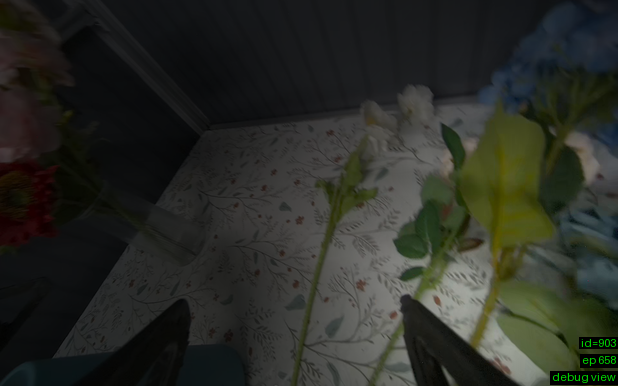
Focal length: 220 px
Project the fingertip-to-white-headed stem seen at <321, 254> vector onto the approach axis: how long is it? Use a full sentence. The approach-axis offset between the TCP and the white-headed stem seen at <321, 254> is 18.7 cm.
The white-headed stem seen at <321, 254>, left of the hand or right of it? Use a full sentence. To bring the tool in line with the white-headed stem seen at <321, 254>, nudge it right.
